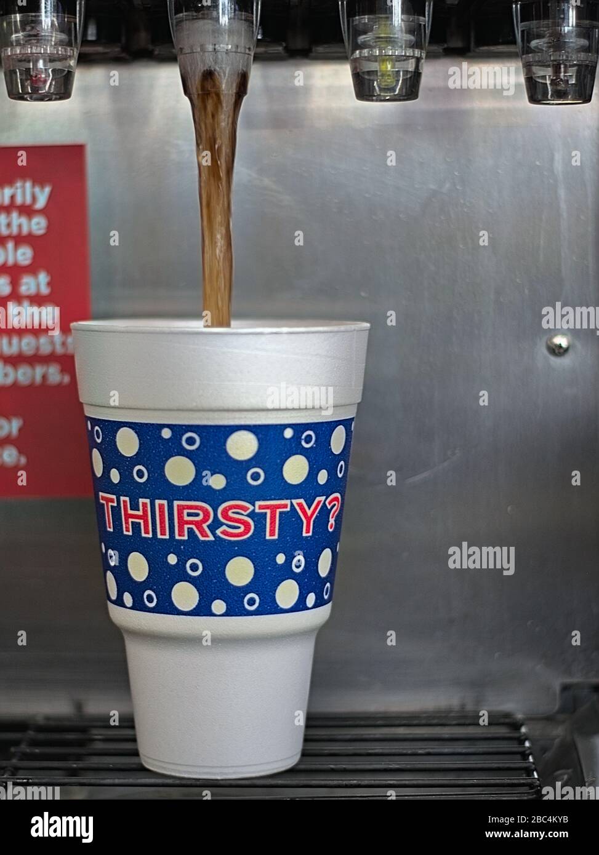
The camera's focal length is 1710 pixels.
Prompt: Compute the depth of the cup rim in camera coordinates.
Response: Roughly 650 millimeters.

Prompt: Estimate how far from the lens the styrofoam cup seen at x=220, y=521 is.
Response: Roughly 660 millimeters.

Prompt: How far away does the point at x=454, y=567 sit from the point where this was shot?
Response: Roughly 780 millimeters.

Prompt: How far into the scene is the point at x=562, y=644, counting from the camera?
Response: Roughly 781 millimeters.

Prompt: Need depth of the point at x=439, y=487 from the camera.
Response: Roughly 777 millimeters.

Prompt: Give me the range from the camera to the point at x=478, y=374.
Response: Roughly 772 millimeters.

Prompt: Can you measure the cup rim seen at x=223, y=331 to the styrofoam cup seen at x=220, y=521?
Response: Roughly 74 millimeters.

